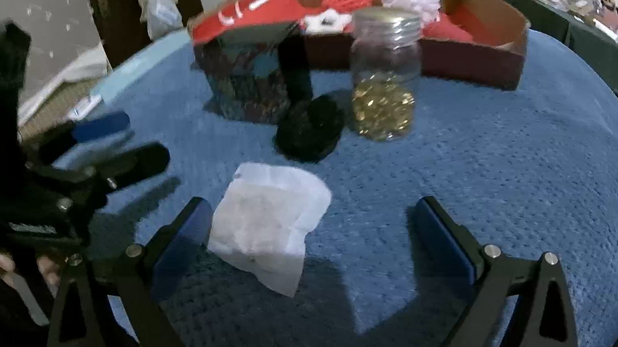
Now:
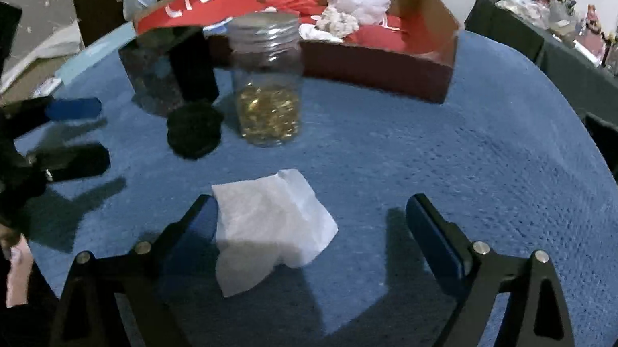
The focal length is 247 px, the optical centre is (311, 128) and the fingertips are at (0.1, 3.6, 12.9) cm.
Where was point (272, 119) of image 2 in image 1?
[393, 113]
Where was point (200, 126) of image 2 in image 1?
[326, 124]
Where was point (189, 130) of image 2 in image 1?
[314, 129]
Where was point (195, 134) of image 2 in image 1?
[321, 133]
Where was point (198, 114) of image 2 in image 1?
[322, 111]
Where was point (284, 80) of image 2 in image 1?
[405, 73]
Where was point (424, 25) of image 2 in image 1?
[477, 20]
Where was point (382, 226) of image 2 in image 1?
[509, 199]
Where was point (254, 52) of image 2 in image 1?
[378, 46]
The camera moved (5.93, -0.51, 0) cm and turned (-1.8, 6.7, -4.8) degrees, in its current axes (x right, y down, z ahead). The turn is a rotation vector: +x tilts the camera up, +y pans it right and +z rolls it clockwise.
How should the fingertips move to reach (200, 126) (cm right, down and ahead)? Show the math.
Same point in image 1: (326, 124)
Lens distortion: too large to triangulate
Estimated depth: about 13.7 cm
Right of the camera: about -6.7 cm
Down from the camera: about -0.1 cm
Offset = (right, down, depth) - fingertips = (-6.7, -0.1, 13.7) - (0.1, 3.6, 12.9) = (-6.8, -3.7, 0.8) cm
Would closing now pinch that exact spot? no
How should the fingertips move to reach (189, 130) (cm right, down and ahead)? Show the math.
Same point in image 1: (314, 129)
Lens distortion: too large to triangulate
Estimated depth: about 13.6 cm
Right of the camera: about -7.4 cm
Down from the camera: about 0.1 cm
Offset = (right, down, depth) - fingertips = (-7.4, 0.1, 13.6) - (0.1, 3.6, 12.9) = (-7.5, -3.5, 0.7) cm
Would closing now pinch that exact spot? no
